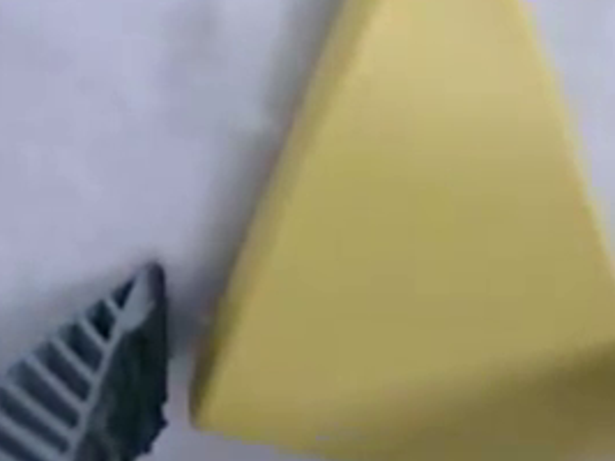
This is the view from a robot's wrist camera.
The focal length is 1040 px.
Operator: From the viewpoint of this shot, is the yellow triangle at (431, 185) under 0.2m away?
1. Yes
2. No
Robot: 1
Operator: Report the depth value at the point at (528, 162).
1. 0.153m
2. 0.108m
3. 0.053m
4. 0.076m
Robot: 2
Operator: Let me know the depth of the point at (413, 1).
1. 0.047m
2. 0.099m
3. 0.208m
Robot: 2
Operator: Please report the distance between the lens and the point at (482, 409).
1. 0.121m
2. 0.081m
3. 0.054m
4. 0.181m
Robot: 1
